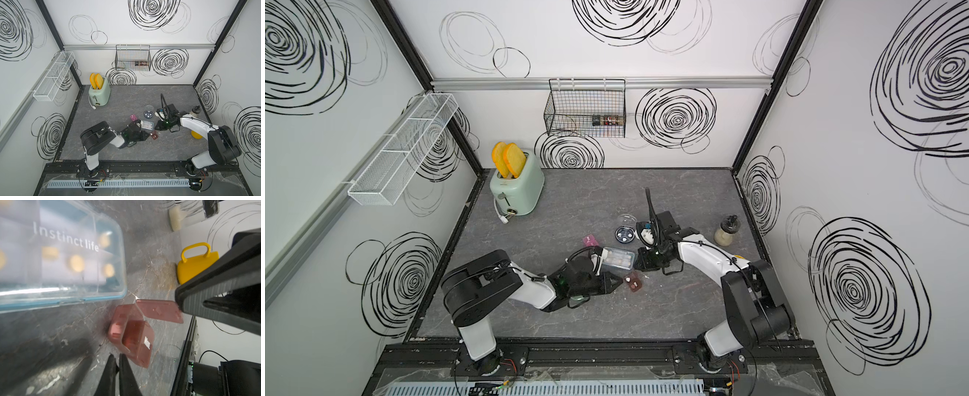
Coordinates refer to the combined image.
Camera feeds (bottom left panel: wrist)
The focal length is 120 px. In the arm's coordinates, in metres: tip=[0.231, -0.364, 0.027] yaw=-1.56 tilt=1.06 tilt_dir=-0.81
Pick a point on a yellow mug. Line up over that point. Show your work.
Yellow mug: pixel (192, 264)
Where the gripper would land: (99, 352)
Gap right in the image ≈ 0.292 m
Gap up in the image ≈ 0.147 m
Image right, in the arm's axes = (cos(yaw), sin(yaw)) = (cos(-1.56), sin(-1.56)) = (0.011, -1.000)
Image up, in the arm's axes = (-sin(yaw), cos(yaw)) = (1.000, 0.011)
Move = gap right × image right + gap up × image up = 0.292 × (0.011, -1.000) + 0.147 × (1.000, 0.011) = (0.150, -0.290) m
New position = tip + move = (0.231, -0.364) + (0.150, -0.290) = (0.381, -0.654) m
Distance to move = √(0.150² + (-0.290)²) = 0.326 m
Lined up already (within 0.02 m)? 0.326 ≥ 0.02, so no
